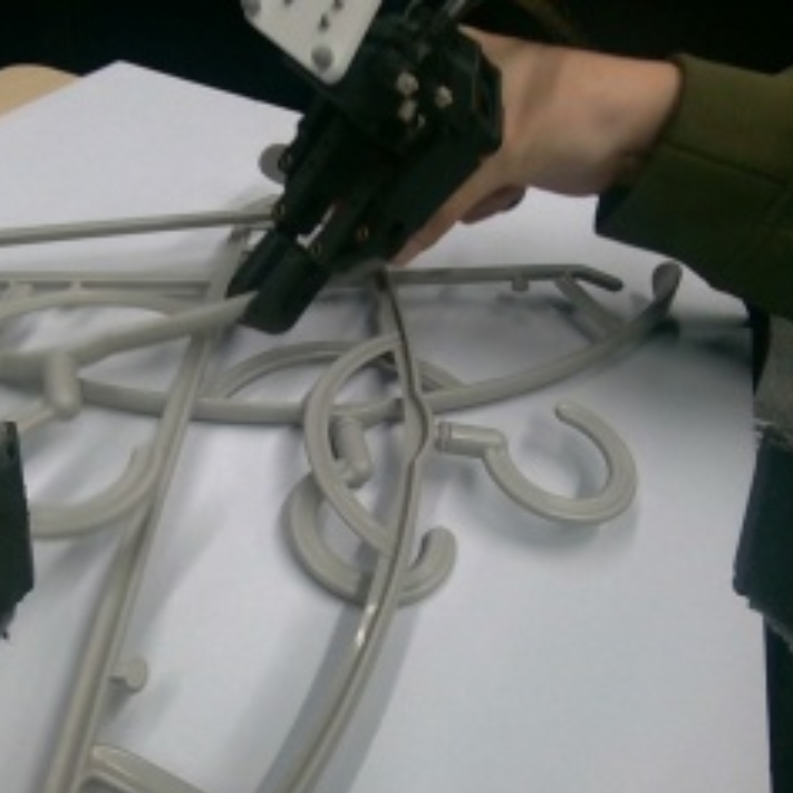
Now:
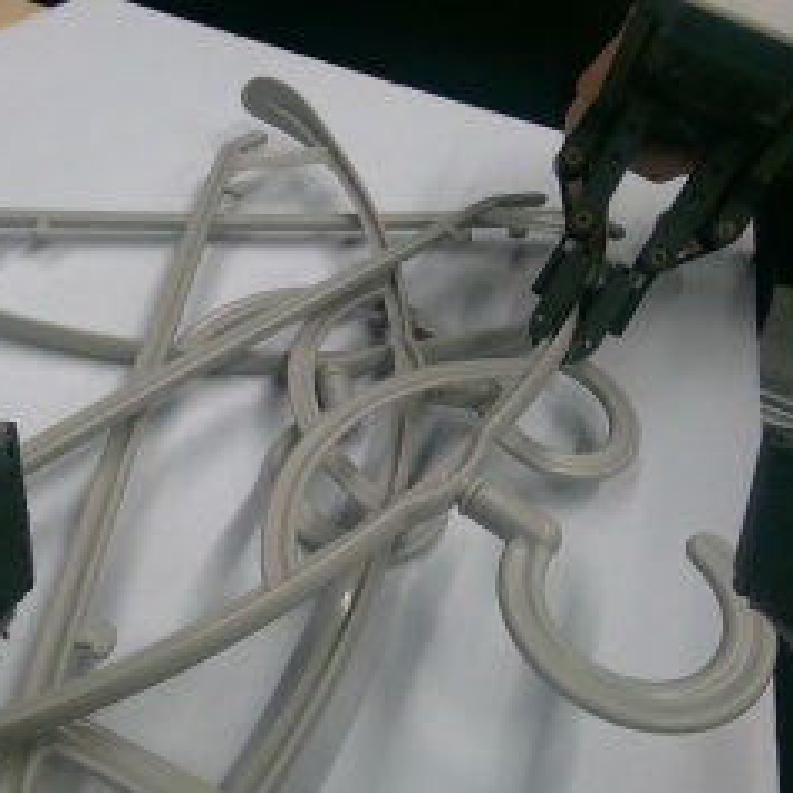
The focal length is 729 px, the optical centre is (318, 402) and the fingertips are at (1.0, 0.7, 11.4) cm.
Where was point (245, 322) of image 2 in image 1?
[266, 376]
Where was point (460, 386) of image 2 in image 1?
[465, 434]
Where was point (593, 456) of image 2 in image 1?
[593, 501]
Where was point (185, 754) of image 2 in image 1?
[213, 781]
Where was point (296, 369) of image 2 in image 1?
[312, 420]
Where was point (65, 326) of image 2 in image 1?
[99, 381]
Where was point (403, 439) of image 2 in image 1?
[411, 486]
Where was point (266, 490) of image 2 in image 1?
[284, 534]
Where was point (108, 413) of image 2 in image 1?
[140, 462]
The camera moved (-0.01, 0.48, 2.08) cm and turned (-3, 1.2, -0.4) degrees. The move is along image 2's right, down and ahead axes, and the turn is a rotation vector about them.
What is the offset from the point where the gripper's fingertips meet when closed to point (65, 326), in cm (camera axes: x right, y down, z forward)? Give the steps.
In image 1: (99, 381)
Lens distortion: small
Without the rotation = (99, 381) rotated by (3, -1.2, 0.4) degrees = (82, 341)
Shift in x = 82 − 65 = 17 px
Pixels from centre = 82 − 318 = -236 px
Depth = (focal length × move right − pixels from centre × move ahead) ÷ shift = (729 × (-0.01) − (-236) × 2.08) ÷ 17 = (-7.29 − (-490.88)) ÷ 17 = 483.59 ÷ 17 = 28.4 cm
Right of the camera = (x − centre x) × depth ÷ focal length = (65 − 318) × 28.4 ÷ 729 = -9.9 cm
Down from the camera = (y − centre y) × depth ÷ focal length = (326 − 402) × 28.4 ÷ 729 = -3.0 cm
From the fingertips = (right, down, depth) − fingertips = (-9.9, -3.0, 28.4) − (1.0, 0.7, 11.4) = (-10.9, -3.7, 17.0) cm
Between the fingers? no
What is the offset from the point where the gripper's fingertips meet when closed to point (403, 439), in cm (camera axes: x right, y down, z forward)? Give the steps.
In image 1: (411, 486)
Lens distortion: small
Without the rotation = (411, 486) rotated by (3, -1.2, 0.4) degrees = (395, 448)
Shift in y = 448 − 439 = 9 px, too small to triangulate
Estimated depth ≈ 26.3 cm
Right of the camera = (x − centre x) × depth ÷ focal length = (403 − 318) × 26.3 ÷ 729 = 3.1 cm
Down from the camera = (y − centre y) × depth ÷ focal length = (439 − 402) × 26.3 ÷ 729 = 1.3 cm
From the fingertips = (right, down, depth) − fingertips = (3.1, 1.3, 26.3) − (1.0, 0.7, 11.4) = (2.1, 0.6, 14.9) cm
Between the fingers? no
